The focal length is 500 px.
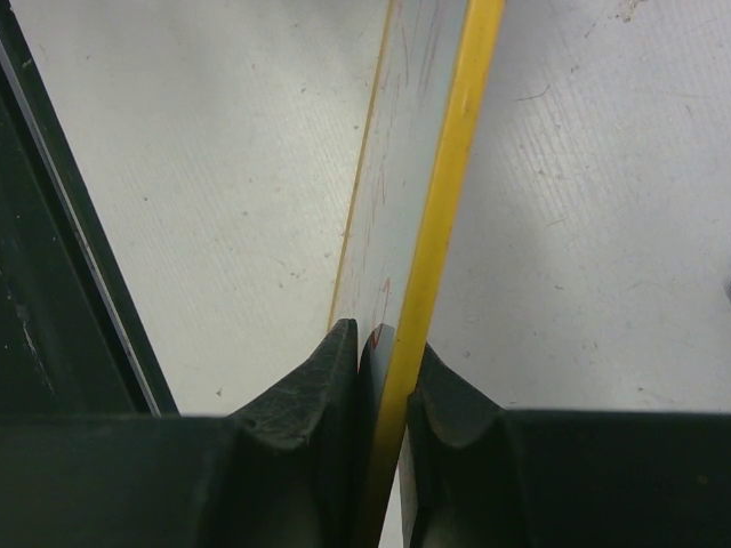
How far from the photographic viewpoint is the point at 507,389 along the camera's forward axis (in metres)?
0.285

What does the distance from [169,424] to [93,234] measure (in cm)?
37.0

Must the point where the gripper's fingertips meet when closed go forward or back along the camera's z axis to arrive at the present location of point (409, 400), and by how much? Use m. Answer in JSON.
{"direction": "back", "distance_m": 0.059}

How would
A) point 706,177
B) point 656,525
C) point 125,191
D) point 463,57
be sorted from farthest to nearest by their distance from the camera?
1. point 125,191
2. point 706,177
3. point 463,57
4. point 656,525

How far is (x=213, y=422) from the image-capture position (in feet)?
0.113

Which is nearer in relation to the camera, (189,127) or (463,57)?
(463,57)

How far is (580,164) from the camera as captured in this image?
0.256m

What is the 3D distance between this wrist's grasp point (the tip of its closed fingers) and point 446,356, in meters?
0.153

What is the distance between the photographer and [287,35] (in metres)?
0.292

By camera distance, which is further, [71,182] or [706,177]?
[71,182]

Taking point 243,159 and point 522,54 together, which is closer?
point 522,54

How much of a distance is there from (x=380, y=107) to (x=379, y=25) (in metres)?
0.067

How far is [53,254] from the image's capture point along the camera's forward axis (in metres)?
0.363

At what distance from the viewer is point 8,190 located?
36.6 centimetres

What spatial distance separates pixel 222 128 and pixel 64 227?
147 millimetres

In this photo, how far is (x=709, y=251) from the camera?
24.4 centimetres

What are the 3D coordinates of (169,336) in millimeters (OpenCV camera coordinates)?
(-135, 43, 346)

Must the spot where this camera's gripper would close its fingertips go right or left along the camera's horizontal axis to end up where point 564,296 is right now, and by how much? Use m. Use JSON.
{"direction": "right", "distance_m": 0.107}

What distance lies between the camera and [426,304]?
0.288ft

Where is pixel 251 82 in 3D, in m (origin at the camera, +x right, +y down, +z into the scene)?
(-0.069, -0.116, 0.302)

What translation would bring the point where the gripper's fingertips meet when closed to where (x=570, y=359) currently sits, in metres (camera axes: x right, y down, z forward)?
(0.112, 0.029, 0.122)

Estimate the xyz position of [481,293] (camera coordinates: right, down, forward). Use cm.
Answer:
(6.6, 1.1, 28.1)

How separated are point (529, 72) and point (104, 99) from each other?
0.272m

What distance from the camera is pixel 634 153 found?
9.78 inches

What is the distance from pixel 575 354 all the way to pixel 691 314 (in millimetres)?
62

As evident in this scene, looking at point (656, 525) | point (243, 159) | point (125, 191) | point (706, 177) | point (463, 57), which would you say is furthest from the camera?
point (125, 191)

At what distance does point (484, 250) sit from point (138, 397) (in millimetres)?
267
